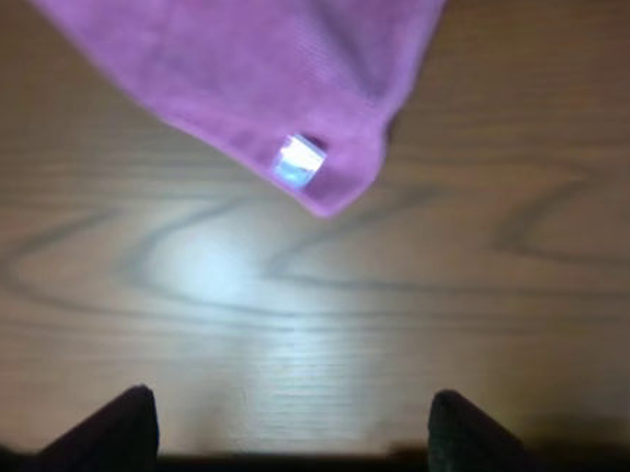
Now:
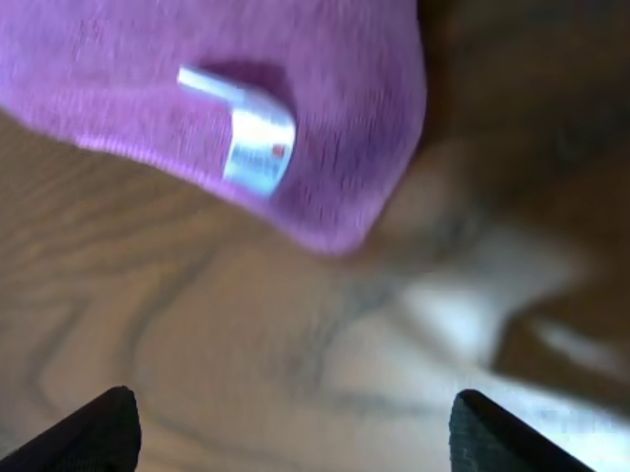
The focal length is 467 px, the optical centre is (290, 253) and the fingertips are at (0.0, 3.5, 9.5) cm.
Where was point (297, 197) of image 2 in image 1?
[314, 190]
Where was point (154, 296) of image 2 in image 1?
[185, 217]
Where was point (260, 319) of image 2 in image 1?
[261, 238]
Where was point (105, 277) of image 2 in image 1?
[143, 200]
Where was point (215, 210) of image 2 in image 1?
[255, 182]
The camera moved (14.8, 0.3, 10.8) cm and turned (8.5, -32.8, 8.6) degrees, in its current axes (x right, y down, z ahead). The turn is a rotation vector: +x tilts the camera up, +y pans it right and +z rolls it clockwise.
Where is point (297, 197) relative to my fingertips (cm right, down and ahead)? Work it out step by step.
In image 1: (314, 190)
Lens distortion: small
With the camera's turn undone = (314, 190) rotated by (-8.5, 32.8, -8.6) degrees = (616, 228)
Parallax in x = 616 - 297 = 319 px
Pixels from centre = 616 - 290 = 326 px
Depth = (focal length * move right - pixels from centre * move ahead) / parallax = (467 * 14.8 - 326 * 10.8) / 319 = (6911.6 - 3520.8) / 319 = 3390.8 / 319 = 10.6 cm
Right of the camera = (x - centre x) * depth / focal length = (297 - 290) * 10.6 / 467 = 0.2 cm
Down from the camera = (y - centre y) * depth / focal length = (197 - 253) * 10.6 / 467 = -1.3 cm
Offset = (right, down, depth) - fingertips = (0.2, -1.3, 10.6) - (0.0, 3.5, 9.5) = (0.2, -4.8, 1.1) cm
Between the fingers? no
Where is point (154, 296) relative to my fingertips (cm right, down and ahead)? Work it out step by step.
In image 1: (185, 217)
Lens distortion: small
With the camera's turn undone = (185, 217) rotated by (-8.5, 32.8, -8.6) degrees = (462, 284)
Parallax in x = 462 - 154 = 308 px
Pixels from centre = 462 - 290 = 172 px
Depth = (focal length * move right - pixels from centre * move ahead) / parallax = (467 * 14.8 - 172 * 10.8) / 308 = (6911.6 - 1857.6) / 308 = 5054 / 308 = 16.4 cm
Right of the camera = (x - centre x) * depth / focal length = (154 - 290) * 16.4 / 467 = -4.8 cm
Down from the camera = (y - centre y) * depth / focal length = (296 - 253) * 16.4 / 467 = 1.5 cm
Offset = (right, down, depth) - fingertips = (-4.8, 1.5, 16.4) - (0.0, 3.5, 9.5) = (-4.8, -2.0, 6.9) cm
Between the fingers? no
